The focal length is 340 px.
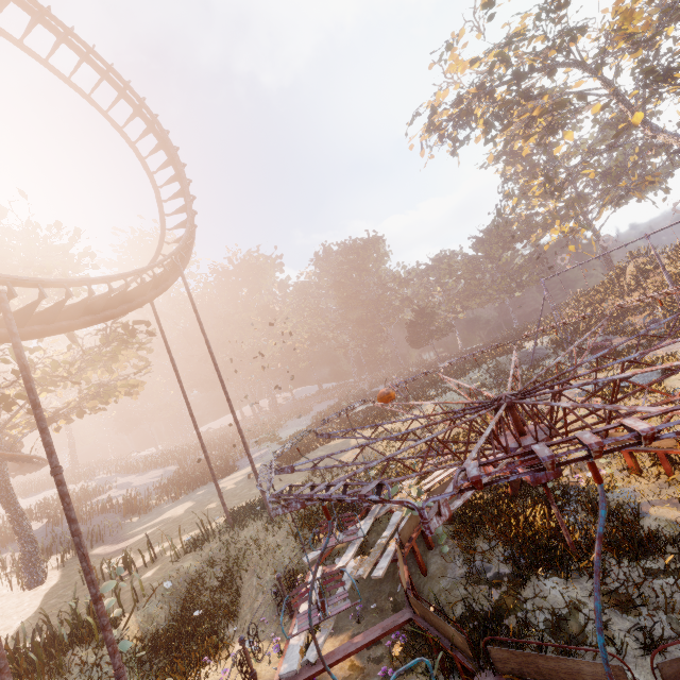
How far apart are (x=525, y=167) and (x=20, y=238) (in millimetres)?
61847

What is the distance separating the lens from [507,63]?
23.8 m

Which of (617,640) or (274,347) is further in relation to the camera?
(274,347)

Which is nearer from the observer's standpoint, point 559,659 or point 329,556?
point 559,659

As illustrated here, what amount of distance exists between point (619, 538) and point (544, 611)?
205 centimetres

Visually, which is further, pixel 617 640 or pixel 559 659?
pixel 617 640

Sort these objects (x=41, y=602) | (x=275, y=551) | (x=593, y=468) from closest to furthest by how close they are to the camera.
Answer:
(x=593, y=468) < (x=275, y=551) < (x=41, y=602)

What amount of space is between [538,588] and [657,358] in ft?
51.9

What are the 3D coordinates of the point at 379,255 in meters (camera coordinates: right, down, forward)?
(7.50, -15.90, 64.00)

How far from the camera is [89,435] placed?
6706 cm

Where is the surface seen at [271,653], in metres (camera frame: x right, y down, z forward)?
(-1.63, 7.45, 8.07)

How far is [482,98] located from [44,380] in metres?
35.9

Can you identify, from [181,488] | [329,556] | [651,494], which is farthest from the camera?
[181,488]

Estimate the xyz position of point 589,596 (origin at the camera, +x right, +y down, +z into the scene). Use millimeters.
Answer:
(4174, 4298, 5695)

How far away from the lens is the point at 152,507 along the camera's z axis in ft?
84.9

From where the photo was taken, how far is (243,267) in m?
71.6

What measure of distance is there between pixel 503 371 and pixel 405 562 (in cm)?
2511

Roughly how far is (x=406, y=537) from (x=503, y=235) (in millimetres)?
60556

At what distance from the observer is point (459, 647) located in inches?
194

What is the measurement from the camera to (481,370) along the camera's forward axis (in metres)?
30.4

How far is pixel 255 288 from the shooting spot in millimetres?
67062

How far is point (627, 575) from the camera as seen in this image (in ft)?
19.5

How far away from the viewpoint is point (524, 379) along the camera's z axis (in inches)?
927
